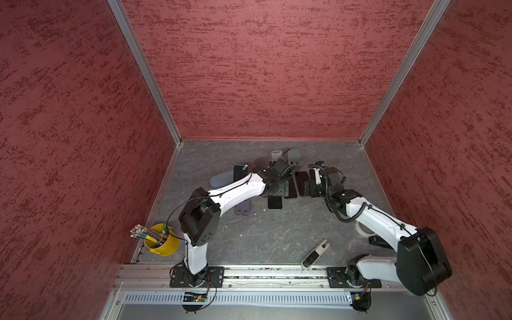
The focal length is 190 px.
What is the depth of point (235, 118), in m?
1.131
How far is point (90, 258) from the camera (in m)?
0.635
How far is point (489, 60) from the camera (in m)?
0.577
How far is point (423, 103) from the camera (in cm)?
81.3
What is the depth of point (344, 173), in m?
1.088
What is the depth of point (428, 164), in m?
0.784
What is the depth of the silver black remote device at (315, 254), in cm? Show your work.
Actual size ~ 15.8 cm
Opposite edges: (302, 268), (328, 239)
Size in the image = sqrt((328 - 302)**2 + (268 - 239)**2) = 39 px
Distance from the camera = focal length * actual size / size in the image = 190 * 15.8 / 39 = 77.0 cm
